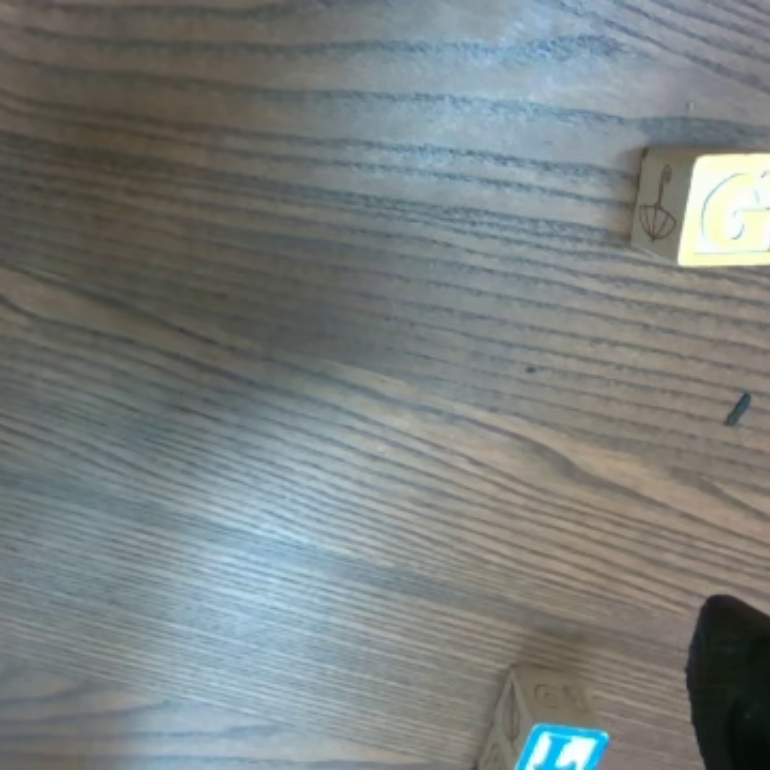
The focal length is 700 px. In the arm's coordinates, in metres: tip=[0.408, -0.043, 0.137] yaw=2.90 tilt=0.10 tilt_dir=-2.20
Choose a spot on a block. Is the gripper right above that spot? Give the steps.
Block: at (713, 202)
Going straight down, the gripper lands at: (301, 332)
Error right in the picture ≈ 0.112 m
Error up in the picture ≈ 0.046 m
Picture right, in the arm's axes = (cos(yaw), sin(yaw)) = (cos(2.90), sin(2.90)) = (-0.971, 0.239)
Picture up, in the arm's axes = (-sin(yaw), cos(yaw)) = (-0.239, -0.971)
Move = error right × picture right + error up × picture up = 0.112 × (-0.971, 0.239) + 0.046 × (-0.239, -0.971) = (-0.120, -0.018) m
Target = tip + move = (0.408, -0.043) + (-0.120, -0.018) = (0.288, -0.061) m
Length of the move = √((-0.120)² + (-0.018)²) = 0.121 m
Lined up (within 0.02 m)? 0.121 ≥ 0.02, so no
